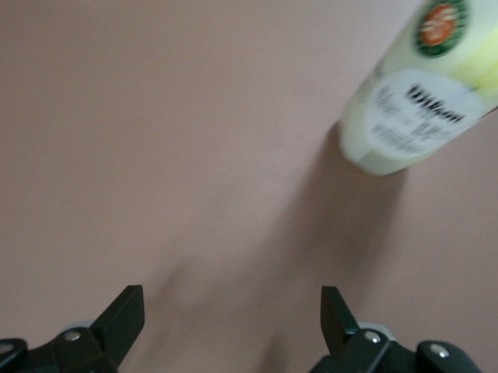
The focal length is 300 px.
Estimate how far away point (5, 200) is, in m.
0.180
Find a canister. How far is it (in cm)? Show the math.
Position in the image: (412, 85)
Edge pixels: (386, 53), (478, 121)
Span in the image = √((478 - 386)² + (121 - 53)²) = 114 px
Actual span ≈ 5.9 cm
Depth = focal length × actual span / span in the image = 300 × 5.9 / 114 = 15.5 cm
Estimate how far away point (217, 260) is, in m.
0.187
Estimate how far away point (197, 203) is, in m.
0.199
